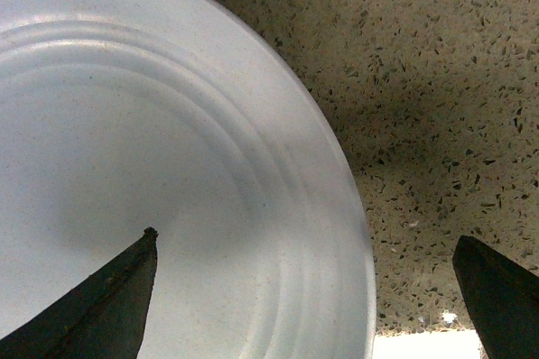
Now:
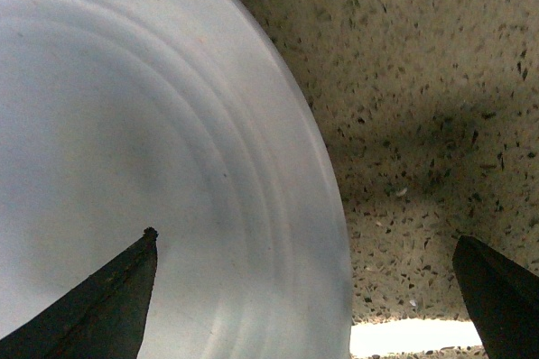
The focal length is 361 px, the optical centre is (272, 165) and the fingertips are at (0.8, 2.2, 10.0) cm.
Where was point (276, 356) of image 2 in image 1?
out of view
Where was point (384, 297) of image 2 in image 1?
[396, 313]
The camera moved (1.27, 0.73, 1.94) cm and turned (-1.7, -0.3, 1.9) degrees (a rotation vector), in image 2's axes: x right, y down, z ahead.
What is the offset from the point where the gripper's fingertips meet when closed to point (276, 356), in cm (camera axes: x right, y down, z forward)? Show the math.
Match in image 1: out of view, so can't triangulate
Depth by eye ≈ 10.5 cm
Right of the camera = (x - centre x) · depth / focal length = (276 - 272) · 10.5 / 361 = 0.1 cm
Down from the camera = (y - centre y) · depth / focal length = (356 - 165) · 10.5 / 361 = 5.6 cm
From the fingertips = (right, down, depth) - fingertips = (0.1, 5.6, 10.5) - (0.8, 2.2, 10.0) = (-0.7, 3.4, 0.5) cm
Would the fingertips close on that exact spot? no
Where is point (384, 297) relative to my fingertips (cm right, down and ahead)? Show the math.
Match in image 1: (396, 313)
Lens distortion: small
With the camera's turn undone = (396, 313) rotated by (1.7, 0.3, -1.9) degrees = (401, 297)
Parallax in x = 401 - 384 = 17 px
Pixels from centre = 401 - 272 = 129 px
Depth = (focal length · move right - pixels from centre · move ahead) / parallax = (361 · 1.27 - 129 · 1.94) / 17 = (458.47 - 250.26) / 17 = 208.21 / 17 = 12.2 cm
Right of the camera = (x - centre x) · depth / focal length = (384 - 272) · 12.2 / 361 = 3.8 cm
Down from the camera = (y - centre y) · depth / focal length = (297 - 165) · 12.2 / 361 = 4.5 cm
From the fingertips = (right, down, depth) - fingertips = (3.8, 4.5, 12.2) - (0.8, 2.2, 10.0) = (3.0, 2.3, 2.2) cm
Would the fingertips close on that exact spot? no
